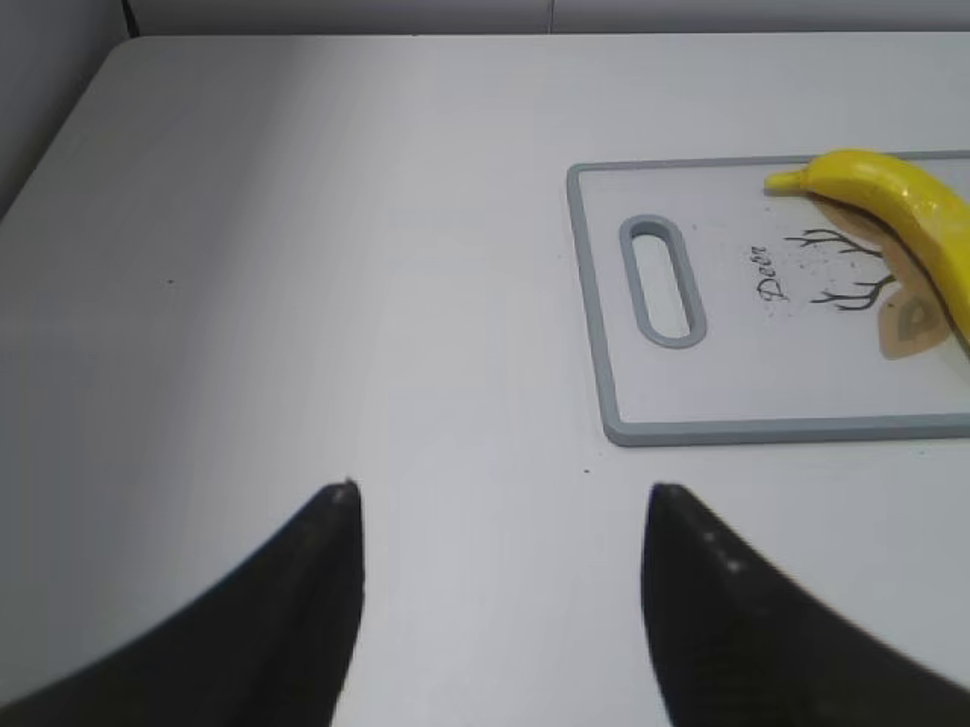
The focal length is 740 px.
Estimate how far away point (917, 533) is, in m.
0.358
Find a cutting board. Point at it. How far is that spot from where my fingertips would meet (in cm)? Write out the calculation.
Where the fingertips would meet: pixel (502, 542), depth: about 12.0 cm
Cutting board: pixel (752, 317), depth: about 43.7 cm
Forward = object depth - fingertip depth = 43.7 - 12.0 = 31.7 cm
Right of the fingertips: about 15.2 cm
Down from the fingertips: about -4.7 cm
Total distance = sqrt(forward^2 + right^2 + down^2) = sqrt(31.7^2 + 15.2^2 + (-4.7)^2) = 35.5 cm
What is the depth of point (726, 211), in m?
0.496
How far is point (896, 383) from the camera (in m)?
0.406
